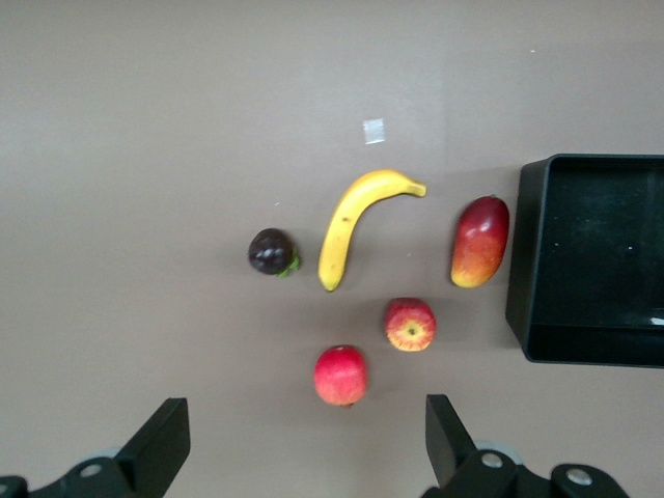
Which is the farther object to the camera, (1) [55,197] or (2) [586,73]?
(1) [55,197]

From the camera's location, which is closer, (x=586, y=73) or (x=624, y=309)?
(x=586, y=73)

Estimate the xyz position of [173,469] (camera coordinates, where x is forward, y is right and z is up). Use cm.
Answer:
(13.4, -5.4, -7.3)

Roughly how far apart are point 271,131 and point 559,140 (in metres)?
0.373

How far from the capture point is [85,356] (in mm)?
631

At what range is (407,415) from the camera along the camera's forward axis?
608 mm

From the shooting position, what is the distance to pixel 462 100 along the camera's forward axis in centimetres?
50.8

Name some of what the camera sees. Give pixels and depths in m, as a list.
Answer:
- apple (410, 325): 0.507 m
- dark purple fruit (272, 252): 0.516 m
- pomegranate (341, 375): 0.534 m
- banana (353, 220): 0.516 m
- mango (479, 242): 0.489 m
- small pale tag (374, 129): 0.524 m

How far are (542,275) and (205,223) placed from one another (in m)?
0.471

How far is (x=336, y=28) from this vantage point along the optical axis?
502 mm

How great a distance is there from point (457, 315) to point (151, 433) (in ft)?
1.648

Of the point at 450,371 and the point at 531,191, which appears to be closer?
the point at 531,191

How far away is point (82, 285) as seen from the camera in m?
0.606

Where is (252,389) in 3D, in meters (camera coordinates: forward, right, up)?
(0.620, -0.128, -0.211)

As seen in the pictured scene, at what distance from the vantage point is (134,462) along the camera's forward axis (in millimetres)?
113

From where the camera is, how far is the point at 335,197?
0.547 m

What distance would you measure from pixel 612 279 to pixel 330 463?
0.495 meters

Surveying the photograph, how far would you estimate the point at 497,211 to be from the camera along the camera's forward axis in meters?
0.485
